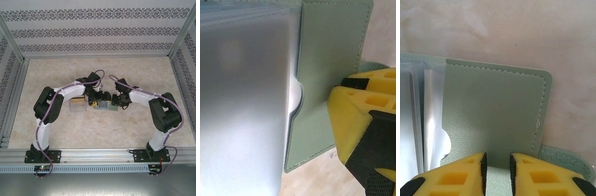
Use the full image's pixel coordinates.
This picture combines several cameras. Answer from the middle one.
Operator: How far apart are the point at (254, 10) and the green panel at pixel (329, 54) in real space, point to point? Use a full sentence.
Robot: The actual distance between the point at (254, 10) and the green panel at pixel (329, 54) is close to 6.4 cm.
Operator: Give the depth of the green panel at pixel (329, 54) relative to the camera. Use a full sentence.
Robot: The estimated depth of the green panel at pixel (329, 54) from the camera is 13.3 cm.
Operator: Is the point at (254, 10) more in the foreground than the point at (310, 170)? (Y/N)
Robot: Y
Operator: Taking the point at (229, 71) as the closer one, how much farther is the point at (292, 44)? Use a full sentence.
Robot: The depth of the point at (292, 44) minus the depth of the point at (229, 71) comes out to 3.4 cm.
